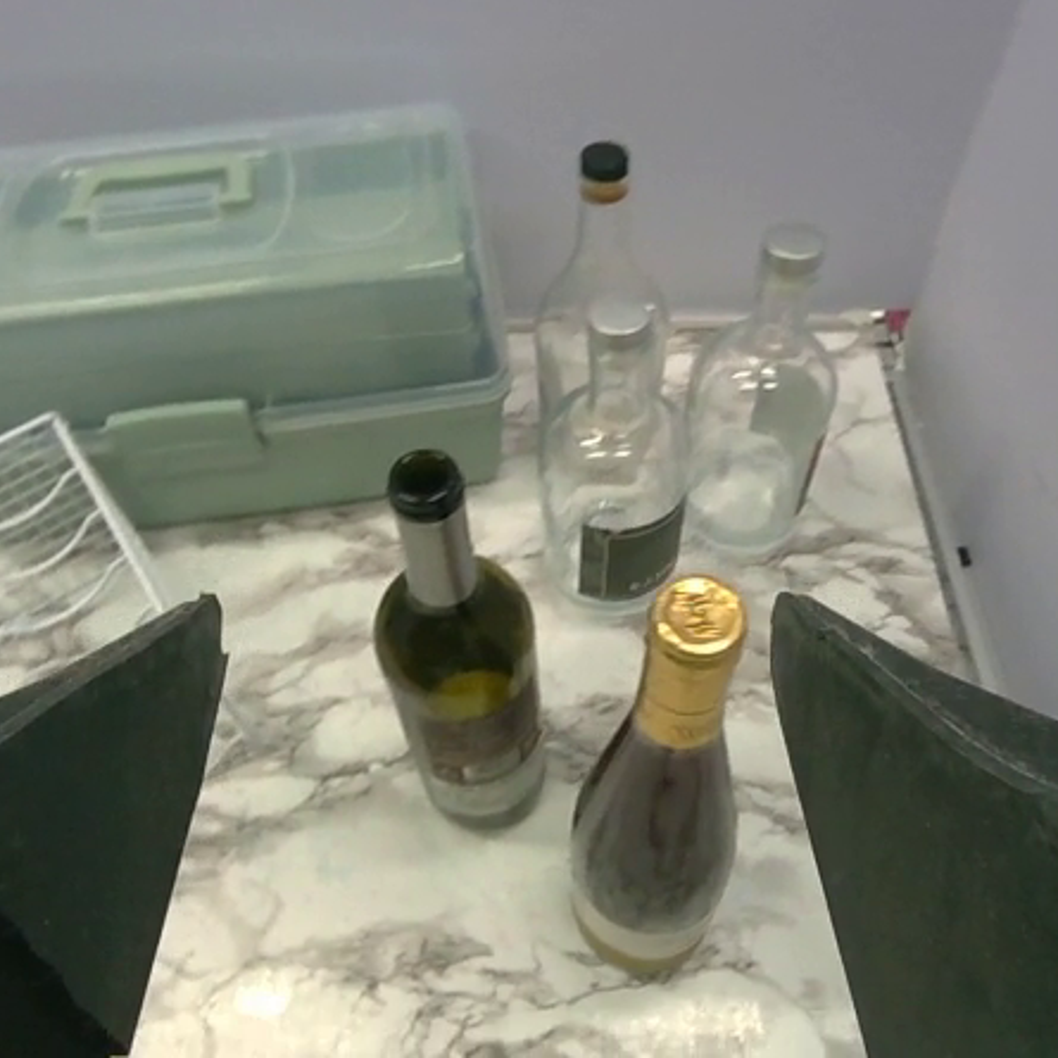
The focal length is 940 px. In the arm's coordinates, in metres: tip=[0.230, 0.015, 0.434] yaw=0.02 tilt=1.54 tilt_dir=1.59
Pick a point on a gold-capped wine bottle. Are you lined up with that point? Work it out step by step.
Gold-capped wine bottle: pixel (652, 826)
Where the gripper would land if lowered straight down: (553, 1043)
Offset right in the image ~ 0.043 m
Offset up in the image ~ 0.045 m
Image right, in the arm's axes = (cos(yaw), sin(yaw)) = (cos(0.02), sin(0.02)) = (1.000, 0.020)
Image up, in the arm's axes = (-sin(yaw), cos(yaw)) = (-0.020, 1.000)
Move = offset right * image right + offset up * image up = 0.043 * (1.000, 0.020) + 0.045 * (-0.020, 1.000) = (0.042, 0.046) m
Goal = tip + move = (0.230, 0.015) + (0.042, 0.046) = (0.272, 0.061) m
Distance to move = sqrt(0.042**2 + 0.046**2) = 0.062 m
Lined up (within 0.02 m)? 0.062 >= 0.02, so no
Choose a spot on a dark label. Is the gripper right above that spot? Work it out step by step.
Dark label: pixel (631, 559)
Where the gripper would land if lowered straight down: (553, 1043)
Offset right in the image ~ 0.053 m
Offset up in the image ~ 0.247 m
Image right, in the arm's axes = (cos(yaw), sin(yaw)) = (cos(0.02), sin(0.02)) = (1.000, 0.020)
Image up, in the arm's axes = (-sin(yaw), cos(yaw)) = (-0.020, 1.000)
Move = offset right * image right + offset up * image up = 0.053 * (1.000, 0.020) + 0.247 * (-0.020, 1.000) = (0.048, 0.248) m
Goal = tip + move = (0.230, 0.015) + (0.048, 0.248) = (0.278, 0.263) m
Distance to move = sqrt(0.048**2 + 0.248**2) = 0.253 m
Lined up (within 0.02 m)? 0.253 >= 0.02, so no
